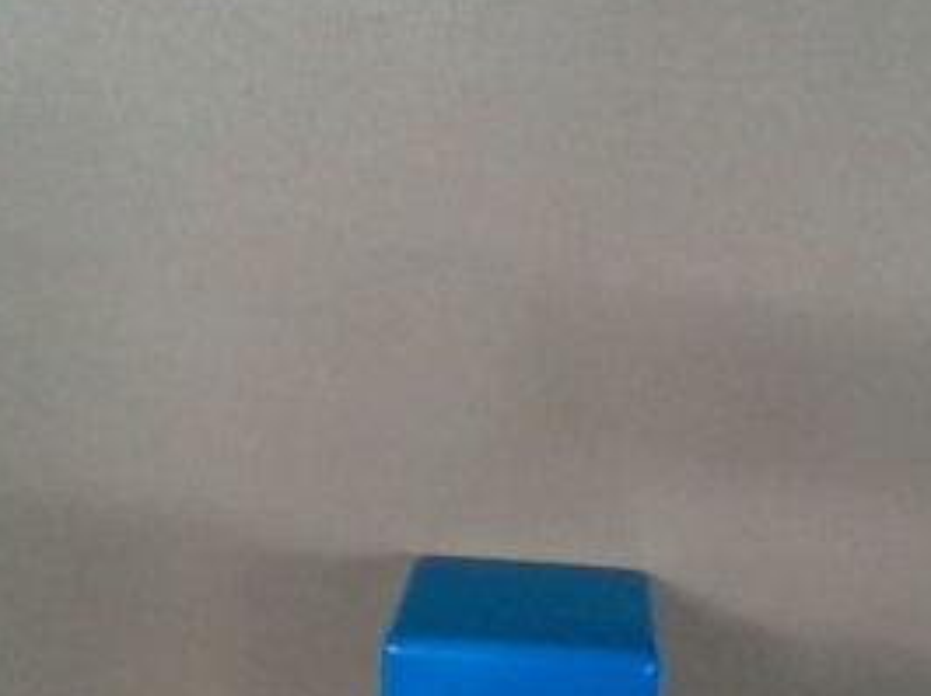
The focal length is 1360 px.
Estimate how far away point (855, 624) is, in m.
0.29
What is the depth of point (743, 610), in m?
0.29
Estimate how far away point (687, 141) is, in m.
0.26
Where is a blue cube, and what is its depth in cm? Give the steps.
Location: (523, 662)
Edges: (382, 665), (657, 688)
Span in pixels = sqrt((657 - 382)^2 + (688 - 665)^2) = 276 px
Physical span: about 5.0 cm
Depth = focal length * physical span / span in pixels = 1360 * 5.0 / 276 = 24.6 cm
